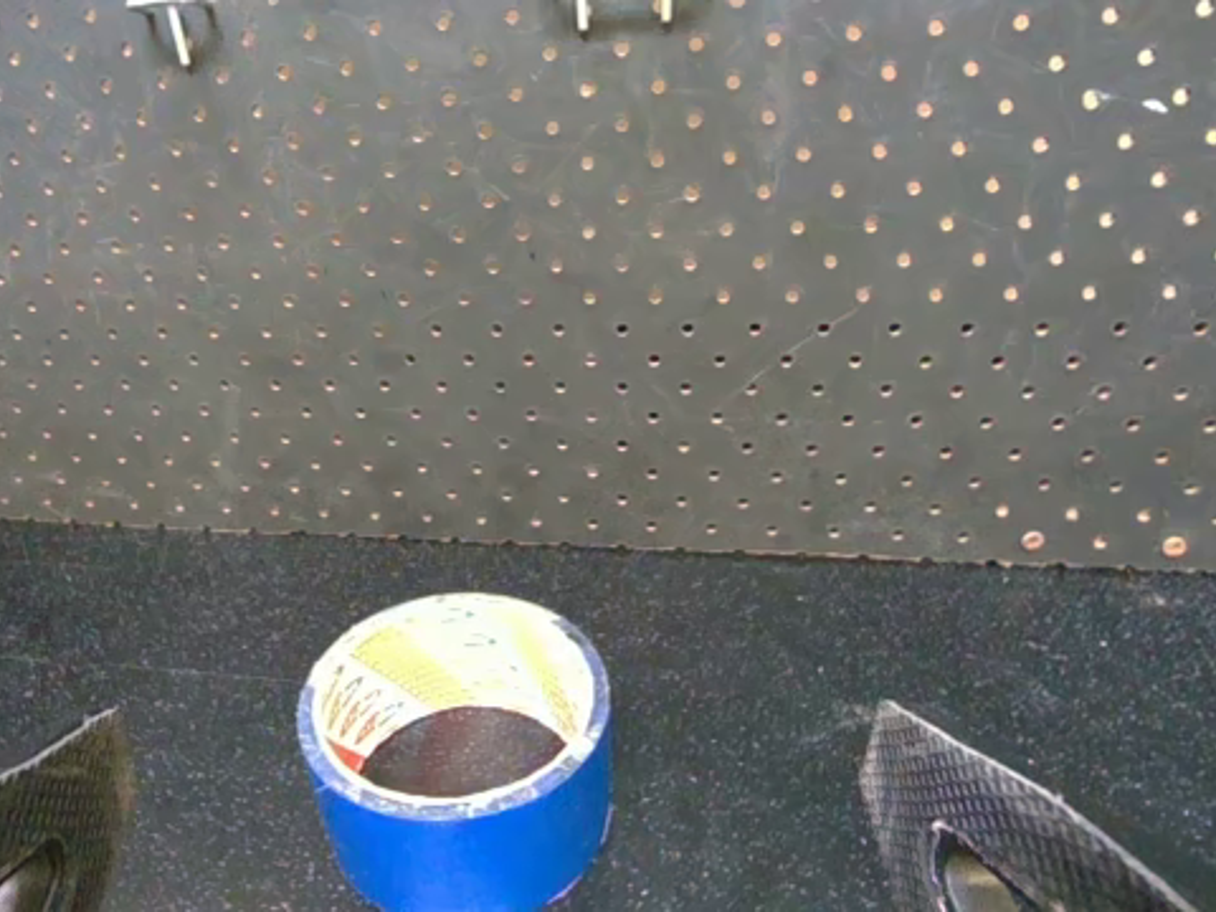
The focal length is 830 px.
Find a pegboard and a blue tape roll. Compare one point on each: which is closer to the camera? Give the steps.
Pegboard: pixel (786, 277), depth ~ 31.1 cm
Blue tape roll: pixel (492, 849), depth ~ 21.3 cm
Compare the depths: 21.3 < 31.1
Closer: blue tape roll
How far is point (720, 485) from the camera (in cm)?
35.4
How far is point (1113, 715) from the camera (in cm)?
27.7
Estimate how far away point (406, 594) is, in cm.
36.3
